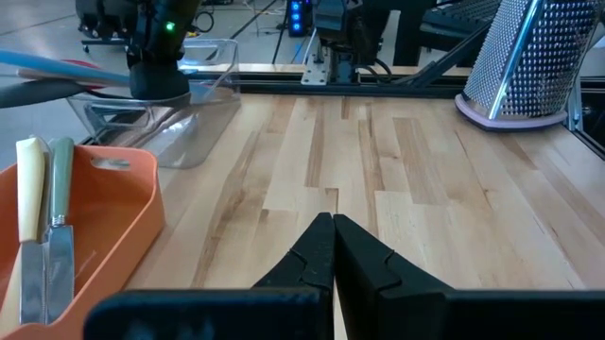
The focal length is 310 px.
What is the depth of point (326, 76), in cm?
61.5
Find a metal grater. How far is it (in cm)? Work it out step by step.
Location: (529, 65)
Edges: (485, 39), (577, 79)
Size in pixels = √((577 − 485)² + (79 − 39)²) = 100 px
Real size ≈ 15.3 cm
Depth = focal length × real size ÷ size in pixels = 310 × 15.3 ÷ 100 = 47.4 cm
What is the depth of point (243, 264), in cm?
29.6
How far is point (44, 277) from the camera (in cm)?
24.7
